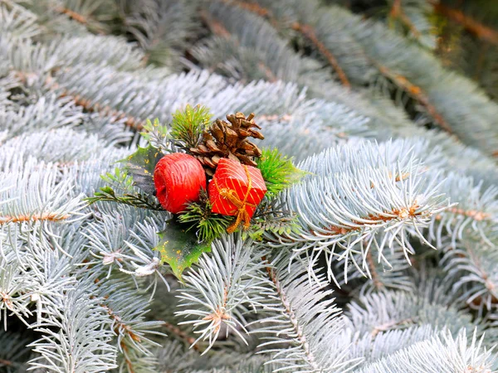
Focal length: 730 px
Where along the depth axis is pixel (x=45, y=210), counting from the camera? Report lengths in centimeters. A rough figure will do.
35 centimeters
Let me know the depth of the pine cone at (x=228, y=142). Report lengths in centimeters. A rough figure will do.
38 centimeters
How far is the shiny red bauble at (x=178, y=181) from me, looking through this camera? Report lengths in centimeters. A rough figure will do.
36 centimeters
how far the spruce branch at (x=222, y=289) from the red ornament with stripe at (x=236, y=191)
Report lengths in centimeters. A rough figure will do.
5 centimeters
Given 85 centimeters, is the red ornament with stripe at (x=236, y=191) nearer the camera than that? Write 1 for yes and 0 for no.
1
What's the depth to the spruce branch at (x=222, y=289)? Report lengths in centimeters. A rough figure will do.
35 centimeters
